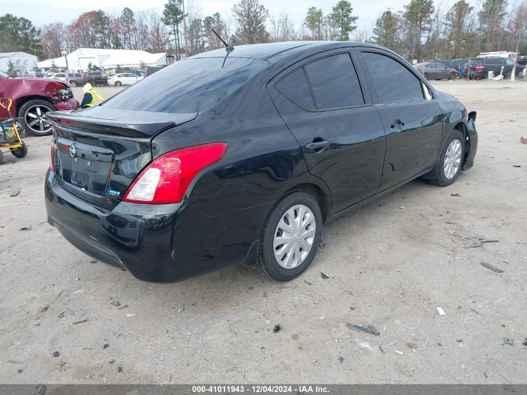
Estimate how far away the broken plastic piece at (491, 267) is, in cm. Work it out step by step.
Edge pixels: (480, 262), (501, 273)
Physical span ≈ 19.2 cm
Apparent span = sqrt((501 - 480)^2 + (273 - 262)^2) = 24 px
Focal length ≈ 400 px
Distance = focal length * physical span / apparent span = 400 * 19.2 / 24 = 320.0 cm
